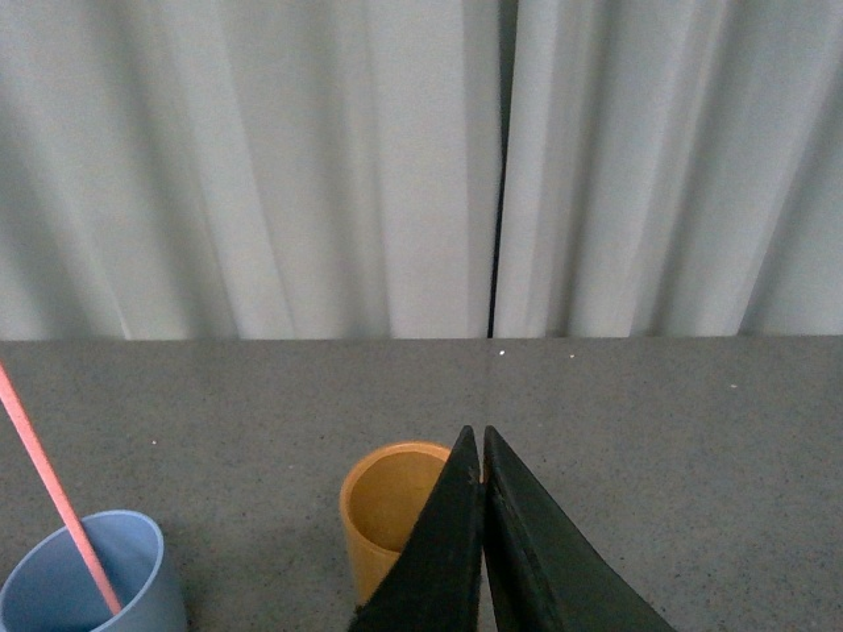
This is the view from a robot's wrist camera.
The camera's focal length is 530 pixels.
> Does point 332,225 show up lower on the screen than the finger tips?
No.
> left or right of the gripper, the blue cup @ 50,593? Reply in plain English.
The blue cup @ 50,593? left.
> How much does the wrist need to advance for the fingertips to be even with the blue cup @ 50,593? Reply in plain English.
0.101 meters in the pointing direction.
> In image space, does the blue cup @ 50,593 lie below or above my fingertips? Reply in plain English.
The blue cup @ 50,593 appears below the fingertips in the photo.
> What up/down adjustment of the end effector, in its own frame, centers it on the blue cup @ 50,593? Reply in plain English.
You need 0.209 meters down.
